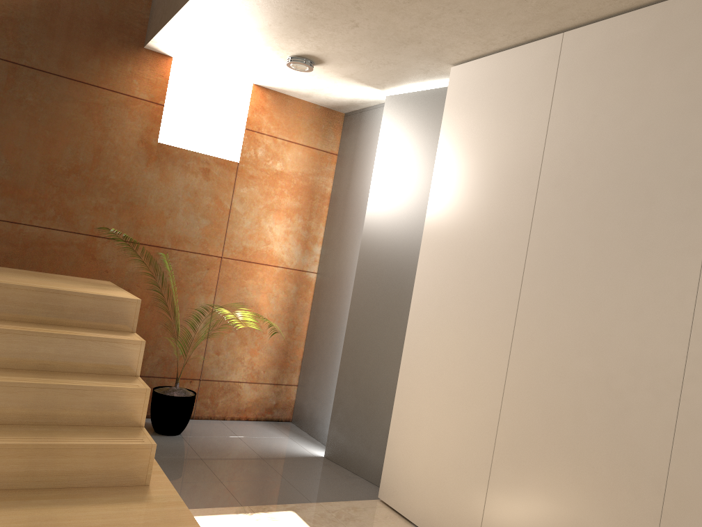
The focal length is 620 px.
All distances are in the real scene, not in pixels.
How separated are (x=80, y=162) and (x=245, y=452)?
85.7 inches

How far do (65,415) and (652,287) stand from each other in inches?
97.3

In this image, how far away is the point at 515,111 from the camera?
3.01 m

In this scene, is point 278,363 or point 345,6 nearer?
point 345,6

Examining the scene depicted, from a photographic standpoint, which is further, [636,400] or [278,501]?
[278,501]

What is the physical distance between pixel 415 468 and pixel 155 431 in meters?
1.83

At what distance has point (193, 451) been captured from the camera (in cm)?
384

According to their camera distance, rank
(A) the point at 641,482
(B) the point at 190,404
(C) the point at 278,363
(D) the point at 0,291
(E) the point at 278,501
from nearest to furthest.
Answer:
(A) the point at 641,482 < (D) the point at 0,291 < (E) the point at 278,501 < (B) the point at 190,404 < (C) the point at 278,363

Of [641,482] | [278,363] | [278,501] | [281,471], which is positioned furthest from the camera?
[278,363]

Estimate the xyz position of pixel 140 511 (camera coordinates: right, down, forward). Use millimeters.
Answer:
(-820, 963, 2402)

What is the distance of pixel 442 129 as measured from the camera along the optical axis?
3.49 m

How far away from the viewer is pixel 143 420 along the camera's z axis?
2.88 m

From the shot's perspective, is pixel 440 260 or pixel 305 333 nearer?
pixel 440 260

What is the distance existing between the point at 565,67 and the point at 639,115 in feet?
1.63

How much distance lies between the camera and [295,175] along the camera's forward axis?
4.82 metres

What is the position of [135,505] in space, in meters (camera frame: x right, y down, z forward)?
(-0.86, 0.96, 2.45)

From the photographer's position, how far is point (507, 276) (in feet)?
9.48

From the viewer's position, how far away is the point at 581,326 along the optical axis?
2.50 metres

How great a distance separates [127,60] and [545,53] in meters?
2.74

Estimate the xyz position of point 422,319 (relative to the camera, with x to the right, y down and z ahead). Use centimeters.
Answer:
(39, 31, 338)

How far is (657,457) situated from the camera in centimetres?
215

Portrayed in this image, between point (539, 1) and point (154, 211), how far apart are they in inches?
112

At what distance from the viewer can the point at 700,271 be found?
6.97 ft
